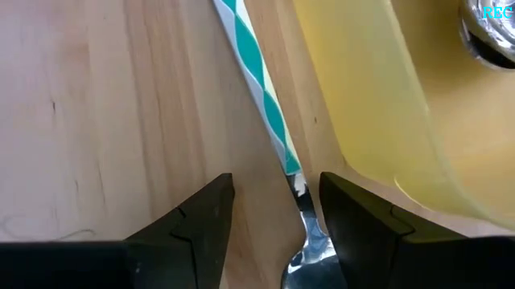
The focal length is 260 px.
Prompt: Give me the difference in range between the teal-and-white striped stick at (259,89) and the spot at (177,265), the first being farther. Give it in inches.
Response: The front-to-back separation from the spot at (177,265) back to the teal-and-white striped stick at (259,89) is 2.3 inches.

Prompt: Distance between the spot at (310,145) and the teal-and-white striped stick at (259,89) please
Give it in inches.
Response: As the crow flies, the spot at (310,145) to the teal-and-white striped stick at (259,89) is 1.3 inches.

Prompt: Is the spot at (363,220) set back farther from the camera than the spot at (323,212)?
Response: No

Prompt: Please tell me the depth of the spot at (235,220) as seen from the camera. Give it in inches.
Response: The spot at (235,220) is at a depth of 4.2 inches.

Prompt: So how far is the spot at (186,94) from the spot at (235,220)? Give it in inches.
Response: Between the spot at (186,94) and the spot at (235,220), the distance is 2.2 inches.

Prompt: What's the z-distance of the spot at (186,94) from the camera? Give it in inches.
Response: The camera's distance to the spot at (186,94) comes out to 4.4 inches.

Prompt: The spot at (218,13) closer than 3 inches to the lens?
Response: No

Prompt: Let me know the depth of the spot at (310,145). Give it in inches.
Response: Along the camera's viewing axis, the spot at (310,145) is 4.4 inches out.

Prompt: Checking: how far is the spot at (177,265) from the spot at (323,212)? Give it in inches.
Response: The Euclidean distance from the spot at (177,265) to the spot at (323,212) measures 2.6 inches.

